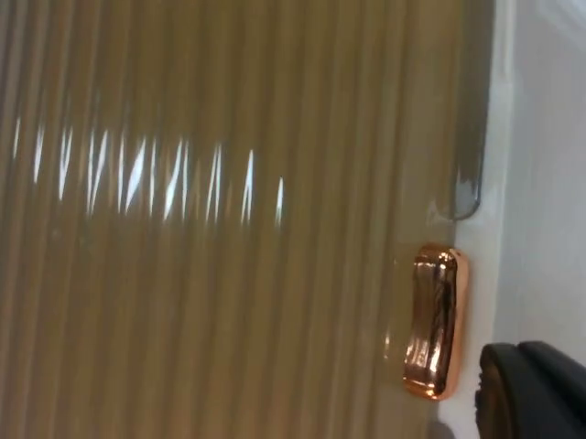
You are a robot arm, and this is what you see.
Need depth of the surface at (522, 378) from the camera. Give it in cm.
12.4 centimetres

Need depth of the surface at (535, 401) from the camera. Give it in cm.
11.6 centimetres

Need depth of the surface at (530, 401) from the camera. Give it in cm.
11.7 centimetres

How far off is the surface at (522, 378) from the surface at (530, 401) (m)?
0.008 metres

